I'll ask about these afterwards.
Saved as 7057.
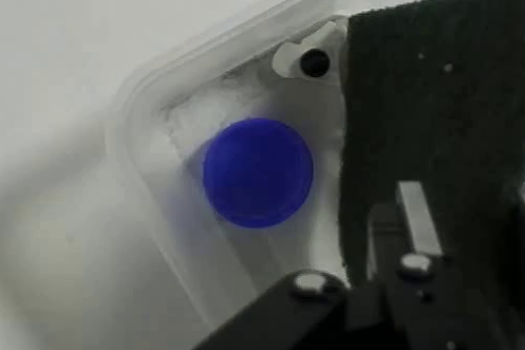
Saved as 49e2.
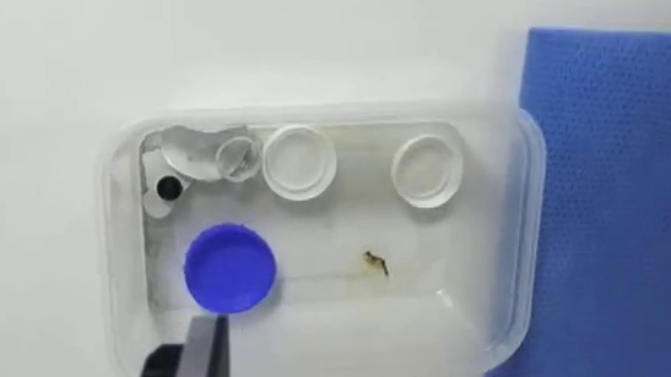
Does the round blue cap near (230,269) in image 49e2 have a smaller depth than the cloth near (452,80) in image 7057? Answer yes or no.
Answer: no
